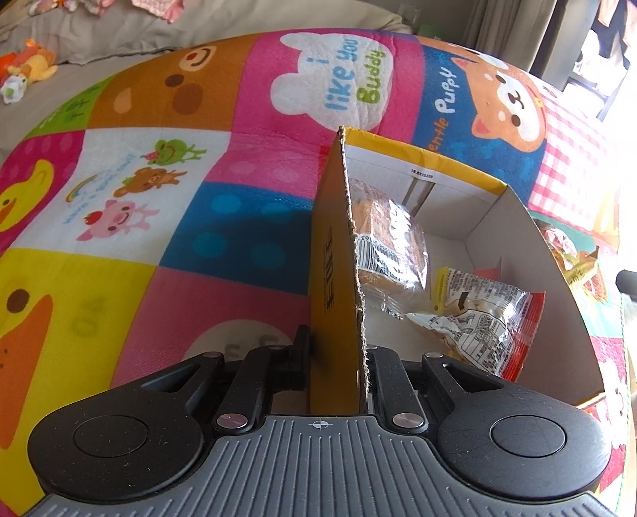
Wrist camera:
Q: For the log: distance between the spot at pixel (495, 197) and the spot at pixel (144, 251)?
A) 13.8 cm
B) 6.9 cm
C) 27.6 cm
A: C)
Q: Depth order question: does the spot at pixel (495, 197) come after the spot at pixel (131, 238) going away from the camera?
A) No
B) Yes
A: B)
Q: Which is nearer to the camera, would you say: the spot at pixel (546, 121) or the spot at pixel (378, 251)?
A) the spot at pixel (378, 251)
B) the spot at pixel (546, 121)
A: A)
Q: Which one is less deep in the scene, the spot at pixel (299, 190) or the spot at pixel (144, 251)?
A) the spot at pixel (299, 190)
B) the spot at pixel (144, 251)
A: B)
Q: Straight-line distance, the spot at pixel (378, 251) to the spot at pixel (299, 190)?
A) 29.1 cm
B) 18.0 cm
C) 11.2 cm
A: C)
